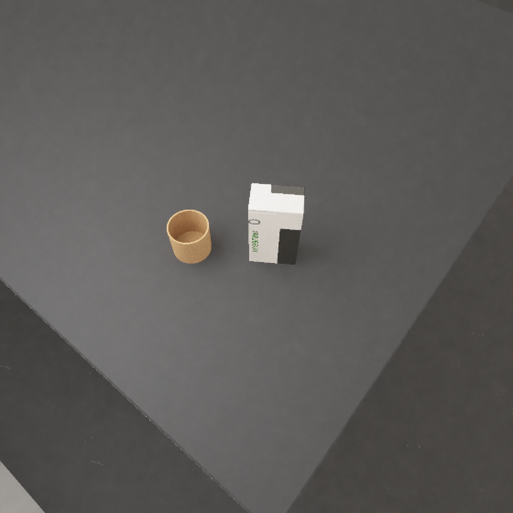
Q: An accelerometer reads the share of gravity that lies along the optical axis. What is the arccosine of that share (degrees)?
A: 31
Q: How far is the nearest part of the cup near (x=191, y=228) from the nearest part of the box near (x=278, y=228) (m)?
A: 0.047
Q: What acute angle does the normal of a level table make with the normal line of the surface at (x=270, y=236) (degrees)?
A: 90
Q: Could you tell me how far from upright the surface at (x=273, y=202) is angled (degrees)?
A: 90
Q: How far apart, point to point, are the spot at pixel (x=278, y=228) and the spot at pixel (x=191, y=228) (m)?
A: 0.130
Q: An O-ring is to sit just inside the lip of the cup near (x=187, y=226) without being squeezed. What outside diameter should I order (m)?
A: 0.045
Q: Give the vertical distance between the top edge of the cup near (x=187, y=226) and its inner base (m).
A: 0.041
